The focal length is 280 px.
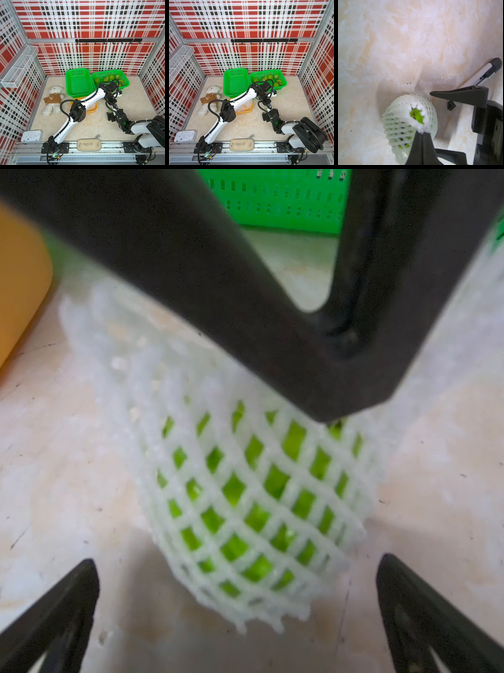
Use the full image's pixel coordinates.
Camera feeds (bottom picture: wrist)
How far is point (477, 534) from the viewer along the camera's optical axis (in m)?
0.134

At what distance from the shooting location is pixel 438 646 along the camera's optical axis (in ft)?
0.246

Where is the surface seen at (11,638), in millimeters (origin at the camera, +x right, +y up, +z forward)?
(-55, -46, 61)

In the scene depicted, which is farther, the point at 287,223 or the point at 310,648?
the point at 287,223

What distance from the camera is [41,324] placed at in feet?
0.537

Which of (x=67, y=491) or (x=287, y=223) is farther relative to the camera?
(x=287, y=223)

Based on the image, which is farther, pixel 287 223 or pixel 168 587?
pixel 287 223

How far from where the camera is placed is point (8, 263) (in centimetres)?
12.8

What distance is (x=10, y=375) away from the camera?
0.476 ft

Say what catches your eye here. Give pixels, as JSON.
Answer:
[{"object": "mesh", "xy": [262, 509]}]

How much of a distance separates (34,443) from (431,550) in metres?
0.188

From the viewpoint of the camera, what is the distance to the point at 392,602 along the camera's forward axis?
0.096 m

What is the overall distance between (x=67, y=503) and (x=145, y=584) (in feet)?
0.159

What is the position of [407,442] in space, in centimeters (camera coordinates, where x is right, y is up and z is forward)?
(7.9, -1.0, 15.2)

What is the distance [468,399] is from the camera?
16.9 cm

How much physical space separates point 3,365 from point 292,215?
0.693ft

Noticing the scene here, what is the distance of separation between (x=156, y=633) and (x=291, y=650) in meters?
0.050

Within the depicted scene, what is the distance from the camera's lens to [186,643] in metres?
0.104
